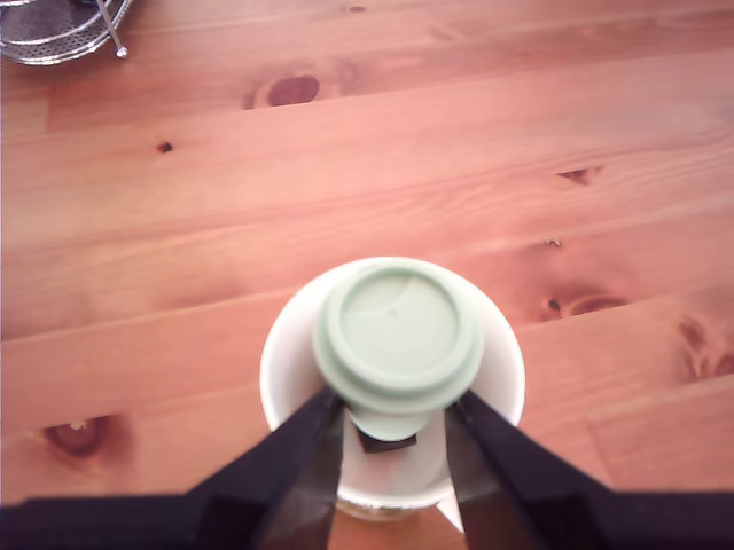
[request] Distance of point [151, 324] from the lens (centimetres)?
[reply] 25.5
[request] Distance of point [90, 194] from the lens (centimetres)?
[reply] 29.6
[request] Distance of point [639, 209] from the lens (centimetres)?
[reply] 30.5
